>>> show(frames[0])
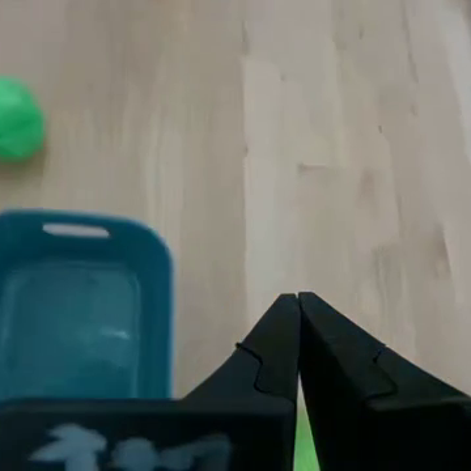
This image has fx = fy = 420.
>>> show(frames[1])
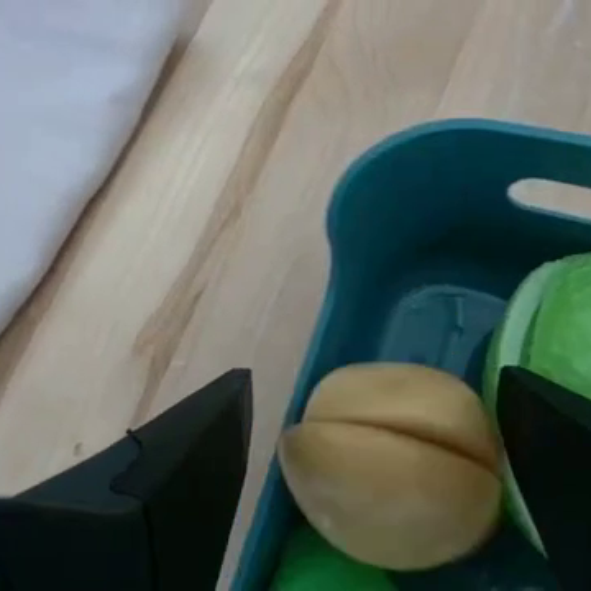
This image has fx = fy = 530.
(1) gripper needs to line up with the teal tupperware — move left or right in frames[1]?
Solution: Right.
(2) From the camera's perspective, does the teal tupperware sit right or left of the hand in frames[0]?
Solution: Left.
